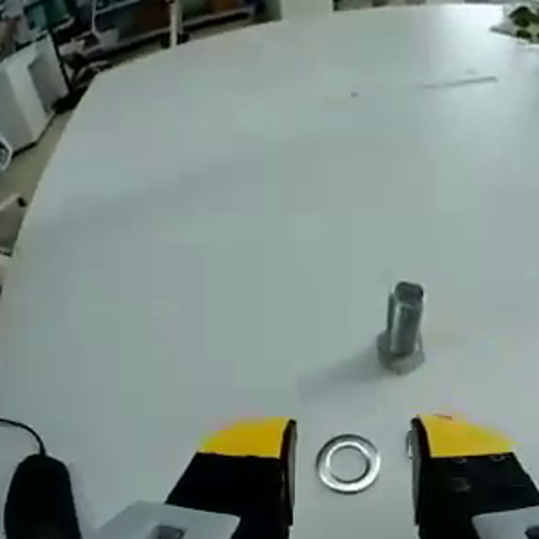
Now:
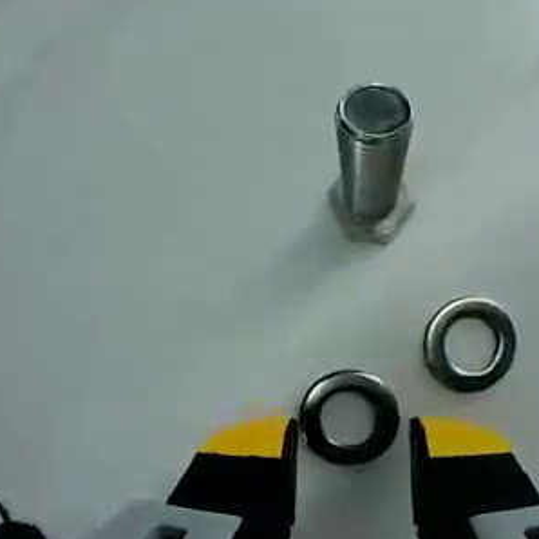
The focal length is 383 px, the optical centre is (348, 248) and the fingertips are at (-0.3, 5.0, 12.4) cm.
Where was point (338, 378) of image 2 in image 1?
[346, 439]
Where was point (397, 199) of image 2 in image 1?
[414, 348]
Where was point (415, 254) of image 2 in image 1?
[418, 385]
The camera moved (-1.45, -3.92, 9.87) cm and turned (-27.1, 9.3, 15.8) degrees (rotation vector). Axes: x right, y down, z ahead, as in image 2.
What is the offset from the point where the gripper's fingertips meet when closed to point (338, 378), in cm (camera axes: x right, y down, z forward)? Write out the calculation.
Same point in image 1: (346, 439)
Lens distortion: too large to triangulate
Depth by eye ≈ 13.5 cm
Right of the camera ≈ -0.4 cm
Down from the camera ≈ 4.8 cm
Offset = (right, down, depth) - fingertips = (-0.4, 4.8, 13.5) - (-0.3, 5.0, 12.4) = (-0.1, -0.2, 1.1) cm
Is that point where the fingertips would close? maybe
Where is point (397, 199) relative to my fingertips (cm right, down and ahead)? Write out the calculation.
Same point in image 1: (414, 348)
Lens distortion: too large to triangulate
Depth by eye ≈ 13.5 cm
Right of the camera = (x - centre x) · depth / focal length = (397 - 348) · 13.5 / 383 = 1.7 cm
Down from the camera = (y - centre y) · depth / focal length = (199 - 248) · 13.5 / 383 = -1.7 cm
Offset = (right, down, depth) - fingertips = (1.7, -1.7, 13.5) - (-0.3, 5.0, 12.4) = (2.0, -6.7, 1.1) cm
Is that point where the fingertips would close? no
